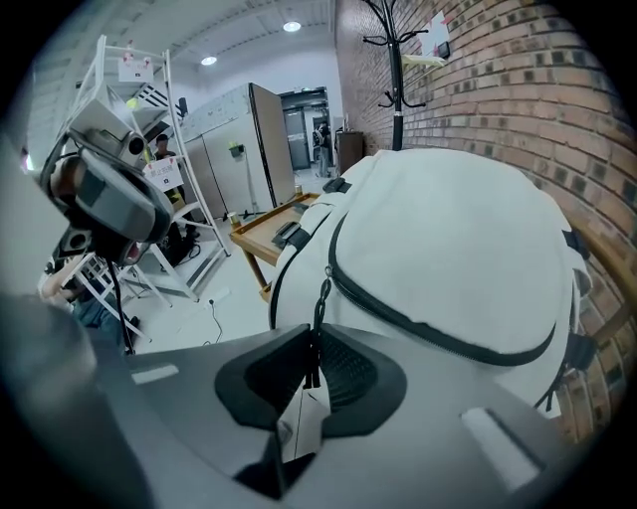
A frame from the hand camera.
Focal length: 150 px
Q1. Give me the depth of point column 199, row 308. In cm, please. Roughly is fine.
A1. 91 cm

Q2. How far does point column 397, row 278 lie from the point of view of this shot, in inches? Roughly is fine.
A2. 4 in

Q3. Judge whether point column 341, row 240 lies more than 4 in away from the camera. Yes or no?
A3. yes

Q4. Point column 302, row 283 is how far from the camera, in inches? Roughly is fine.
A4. 6 in

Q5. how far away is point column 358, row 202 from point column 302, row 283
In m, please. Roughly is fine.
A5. 0.12 m

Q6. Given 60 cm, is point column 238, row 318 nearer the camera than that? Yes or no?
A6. no

